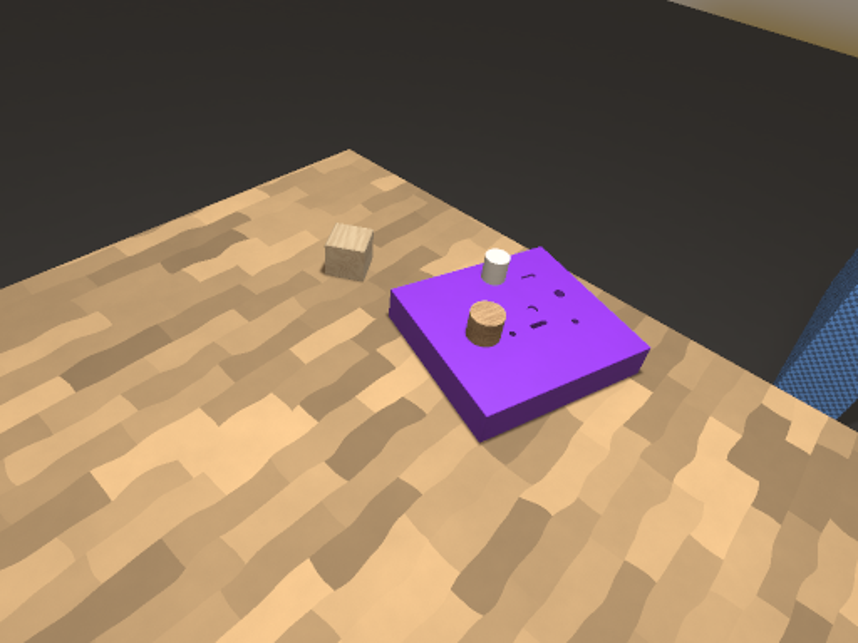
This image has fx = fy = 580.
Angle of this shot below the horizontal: 43 deg
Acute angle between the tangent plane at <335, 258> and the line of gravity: 0 deg
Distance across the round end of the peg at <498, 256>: 1 inch
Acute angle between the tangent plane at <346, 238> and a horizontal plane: 1 deg
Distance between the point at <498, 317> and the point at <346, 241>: 8 inches
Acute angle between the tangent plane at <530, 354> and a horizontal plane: 0 deg
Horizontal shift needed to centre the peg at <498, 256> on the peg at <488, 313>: 4 inches
